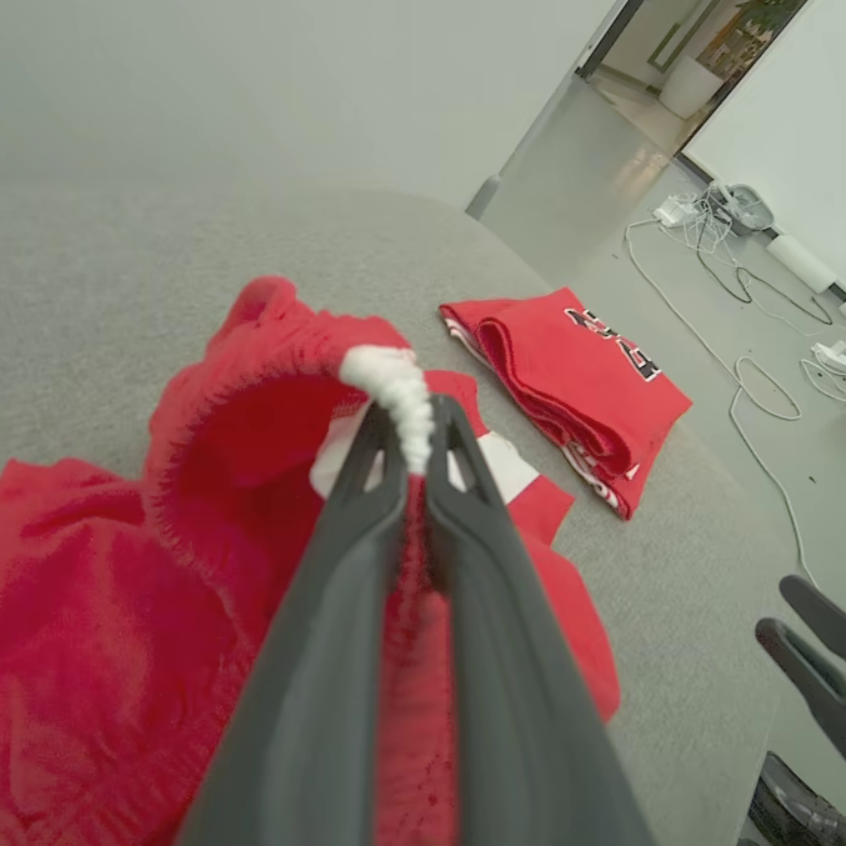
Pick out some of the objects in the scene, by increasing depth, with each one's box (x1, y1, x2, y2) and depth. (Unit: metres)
1. folded red cloth: [440, 287, 691, 519]; 0.407 m
2. white power strip: [651, 197, 704, 229]; 2.521 m
3. white cable: [661, 194, 740, 267]; 2.742 m
4. white plant pot: [659, 56, 724, 120]; 4.258 m

